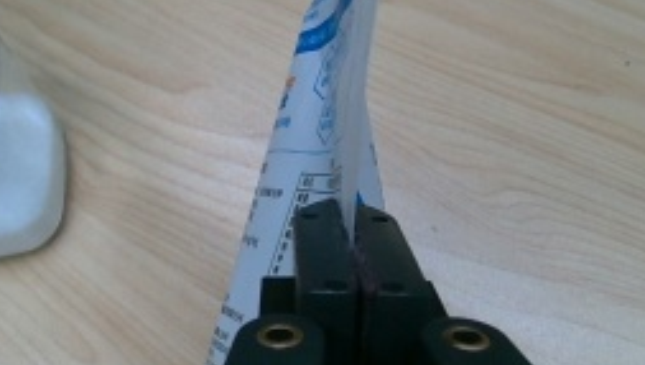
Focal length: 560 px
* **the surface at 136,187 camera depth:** 9.8 in.
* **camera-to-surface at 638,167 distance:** 9.9 in.
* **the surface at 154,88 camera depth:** 10.9 in.
